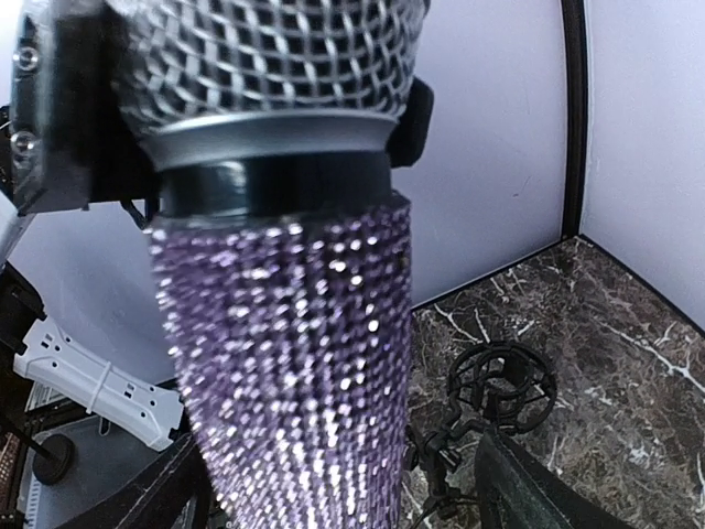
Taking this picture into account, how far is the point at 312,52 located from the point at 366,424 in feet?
0.150

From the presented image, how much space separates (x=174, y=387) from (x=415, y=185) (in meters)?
0.543

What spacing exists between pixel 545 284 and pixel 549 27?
446mm

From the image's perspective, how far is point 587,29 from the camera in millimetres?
458

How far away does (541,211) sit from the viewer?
678 millimetres

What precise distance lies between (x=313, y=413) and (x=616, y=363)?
57.7 centimetres

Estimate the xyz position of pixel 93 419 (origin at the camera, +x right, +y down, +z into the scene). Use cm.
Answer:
(-48.4, 29.9, 58.1)

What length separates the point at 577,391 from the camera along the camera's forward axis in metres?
0.430

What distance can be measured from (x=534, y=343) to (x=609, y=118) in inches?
16.21

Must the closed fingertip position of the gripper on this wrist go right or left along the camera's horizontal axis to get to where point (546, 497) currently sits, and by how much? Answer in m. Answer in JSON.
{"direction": "right", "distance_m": 0.040}

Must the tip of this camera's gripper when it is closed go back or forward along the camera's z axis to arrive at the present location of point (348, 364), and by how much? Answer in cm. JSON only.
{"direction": "back", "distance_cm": 5.0}

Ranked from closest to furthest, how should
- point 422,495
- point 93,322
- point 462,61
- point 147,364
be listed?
1. point 422,495
2. point 462,61
3. point 93,322
4. point 147,364

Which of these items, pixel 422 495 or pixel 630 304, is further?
pixel 630 304

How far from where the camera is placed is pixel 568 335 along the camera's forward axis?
0.504 metres

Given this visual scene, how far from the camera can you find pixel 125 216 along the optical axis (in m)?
0.467

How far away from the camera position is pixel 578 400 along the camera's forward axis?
0.419 m

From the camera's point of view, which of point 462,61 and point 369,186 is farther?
point 462,61

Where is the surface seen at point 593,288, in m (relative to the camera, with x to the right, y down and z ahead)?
(0.436, 0.040, 0.558)

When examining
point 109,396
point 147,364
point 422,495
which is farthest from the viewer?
point 147,364

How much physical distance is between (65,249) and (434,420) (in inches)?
22.86

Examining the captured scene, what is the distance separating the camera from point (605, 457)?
34.6cm

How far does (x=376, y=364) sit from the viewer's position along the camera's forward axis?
0.149 feet

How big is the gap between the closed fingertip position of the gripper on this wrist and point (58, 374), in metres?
0.354

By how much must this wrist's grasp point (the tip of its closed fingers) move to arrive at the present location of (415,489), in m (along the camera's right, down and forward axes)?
(0.087, 0.217, 0.299)

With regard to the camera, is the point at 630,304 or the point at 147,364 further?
the point at 147,364

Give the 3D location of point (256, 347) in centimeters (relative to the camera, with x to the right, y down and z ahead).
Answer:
(-1.0, 0.9, 4.1)

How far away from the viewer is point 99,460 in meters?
0.503
